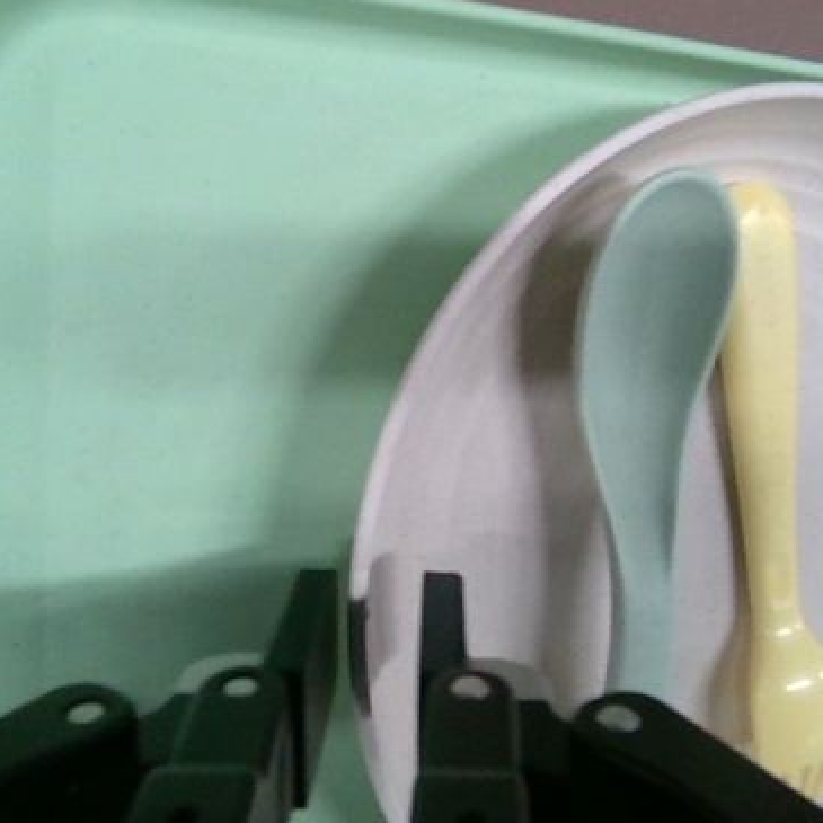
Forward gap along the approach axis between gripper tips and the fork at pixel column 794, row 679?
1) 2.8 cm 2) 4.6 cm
1
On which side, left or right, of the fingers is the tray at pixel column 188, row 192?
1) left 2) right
1
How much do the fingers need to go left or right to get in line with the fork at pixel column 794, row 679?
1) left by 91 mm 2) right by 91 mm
2
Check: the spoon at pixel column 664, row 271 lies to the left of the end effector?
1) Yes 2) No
2
